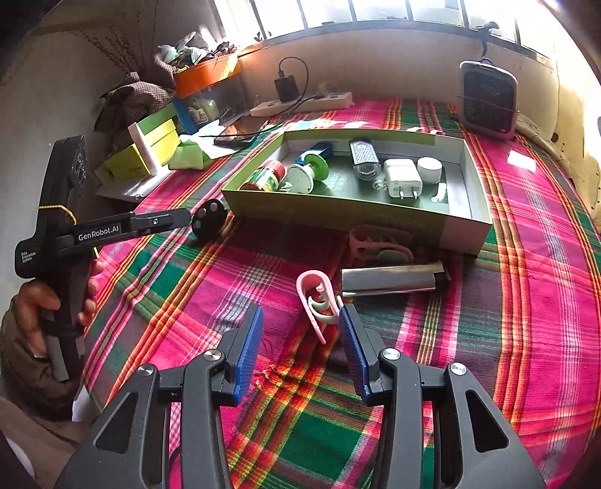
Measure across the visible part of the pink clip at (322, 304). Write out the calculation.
Actual span: about 2.2 cm
Opposite edges: (305, 312), (338, 297)
Apparent span = sqrt((338 - 305)^2 + (312 - 297)^2) = 36 px
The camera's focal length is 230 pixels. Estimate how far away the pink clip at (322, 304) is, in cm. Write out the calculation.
Depth = focal length * actual span / apparent span = 230 * 2.2 / 36 = 14.1 cm
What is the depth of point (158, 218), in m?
0.171
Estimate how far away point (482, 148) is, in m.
0.239
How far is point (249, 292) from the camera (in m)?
0.177
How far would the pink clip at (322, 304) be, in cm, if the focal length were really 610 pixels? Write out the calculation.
Depth = focal length * actual span / apparent span = 610 * 2.2 / 36 = 37.3 cm
